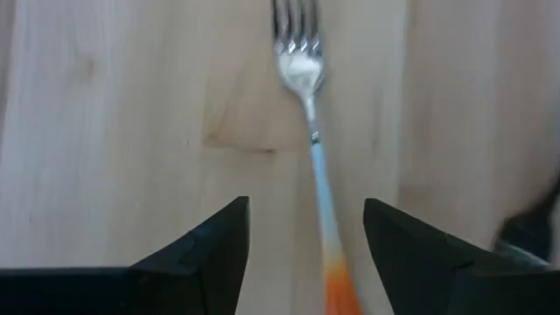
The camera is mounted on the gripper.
**Question:** Would you say the end effector should go up or down, in its camera view, to point directly at the fork?
**Answer:** up

**Question:** To get my fingers lined up with the fork, which way and how far do I move sideways? Use cm. Positive means left.
**Answer:** 0.3

